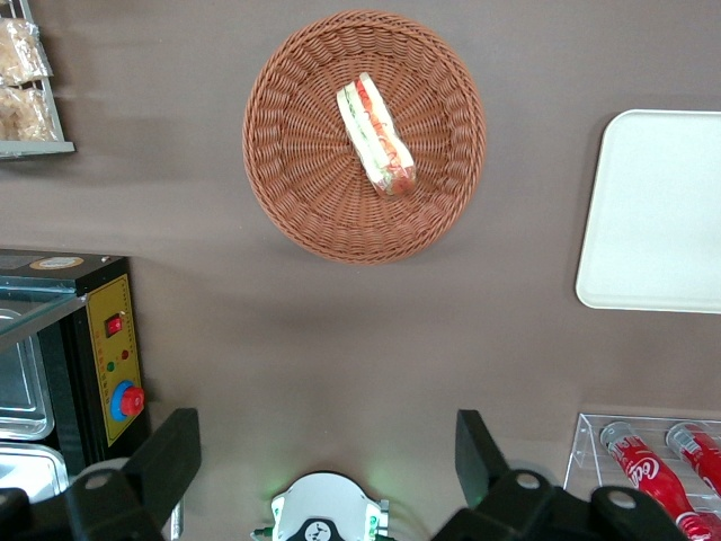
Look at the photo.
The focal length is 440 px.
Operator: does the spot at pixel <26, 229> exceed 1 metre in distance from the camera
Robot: nope
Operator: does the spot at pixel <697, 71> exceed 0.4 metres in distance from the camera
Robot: yep
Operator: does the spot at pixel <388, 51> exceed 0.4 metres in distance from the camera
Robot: yep
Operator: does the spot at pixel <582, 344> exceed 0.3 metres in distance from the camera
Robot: yep
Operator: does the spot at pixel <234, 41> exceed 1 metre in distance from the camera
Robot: nope
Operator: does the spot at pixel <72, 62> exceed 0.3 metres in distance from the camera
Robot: yep
